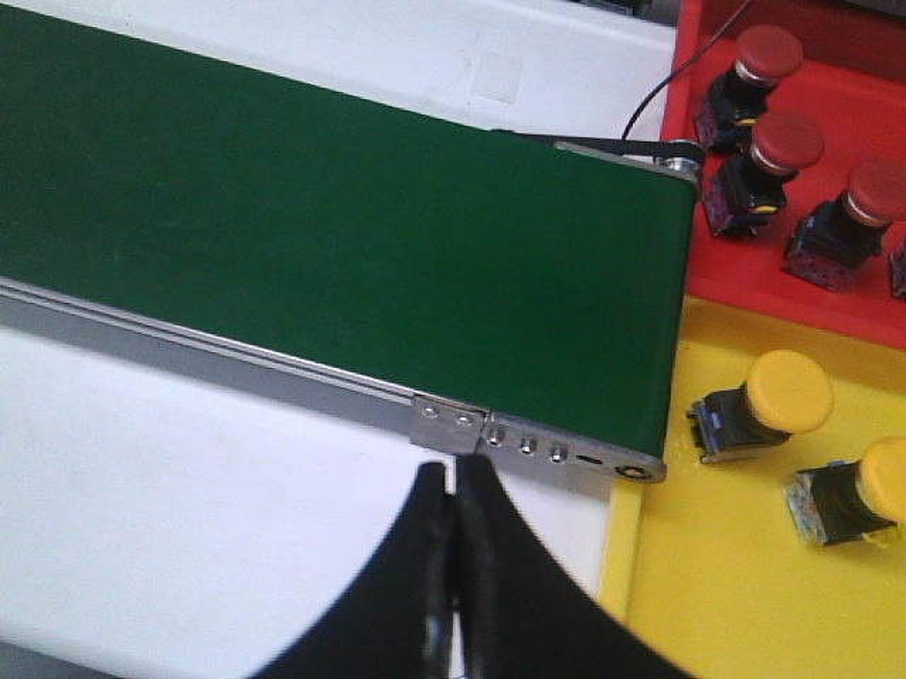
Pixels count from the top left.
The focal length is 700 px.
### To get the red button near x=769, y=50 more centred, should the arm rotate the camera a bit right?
yes

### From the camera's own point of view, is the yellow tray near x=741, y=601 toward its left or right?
right

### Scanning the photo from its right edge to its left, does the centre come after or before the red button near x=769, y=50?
after

